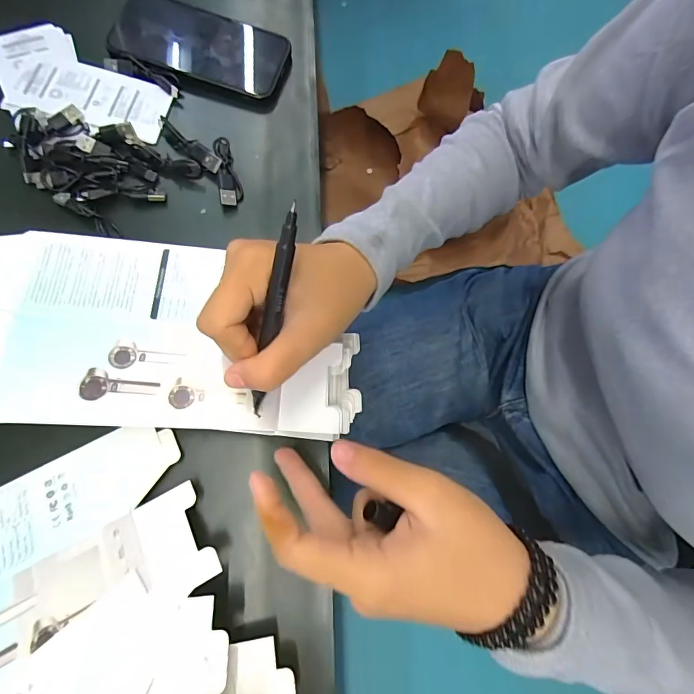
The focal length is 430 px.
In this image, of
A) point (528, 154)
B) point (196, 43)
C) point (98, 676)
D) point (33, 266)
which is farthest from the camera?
point (196, 43)

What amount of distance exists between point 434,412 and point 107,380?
0.954 ft

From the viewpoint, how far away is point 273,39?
37.8cm

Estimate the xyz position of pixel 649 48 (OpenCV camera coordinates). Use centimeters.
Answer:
(15.5, -15.4, 22.4)

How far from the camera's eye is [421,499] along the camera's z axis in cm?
20.5

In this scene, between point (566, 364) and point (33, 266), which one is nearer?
point (33, 266)

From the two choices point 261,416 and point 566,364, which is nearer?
point 261,416

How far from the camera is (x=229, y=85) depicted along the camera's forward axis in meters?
0.358

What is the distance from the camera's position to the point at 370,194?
125.9 centimetres

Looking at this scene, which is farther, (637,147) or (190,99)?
(190,99)

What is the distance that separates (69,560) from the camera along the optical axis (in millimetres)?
243

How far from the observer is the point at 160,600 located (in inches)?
9.04

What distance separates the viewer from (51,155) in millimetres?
318

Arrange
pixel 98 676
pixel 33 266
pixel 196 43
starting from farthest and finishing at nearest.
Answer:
pixel 196 43 > pixel 33 266 > pixel 98 676

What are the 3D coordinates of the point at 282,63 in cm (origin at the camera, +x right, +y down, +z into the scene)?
(-5.7, -25.1, 36.9)

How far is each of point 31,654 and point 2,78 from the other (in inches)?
16.37

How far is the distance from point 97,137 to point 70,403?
0.222 meters

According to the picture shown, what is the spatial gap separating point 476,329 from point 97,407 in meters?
0.350

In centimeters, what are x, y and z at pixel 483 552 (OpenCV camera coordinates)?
(6.0, 9.1, 19.7)

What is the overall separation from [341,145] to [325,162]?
0.212ft

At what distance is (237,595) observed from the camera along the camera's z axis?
11.33 inches

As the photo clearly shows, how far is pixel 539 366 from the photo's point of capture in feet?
1.310

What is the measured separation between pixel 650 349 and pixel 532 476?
0.653 feet
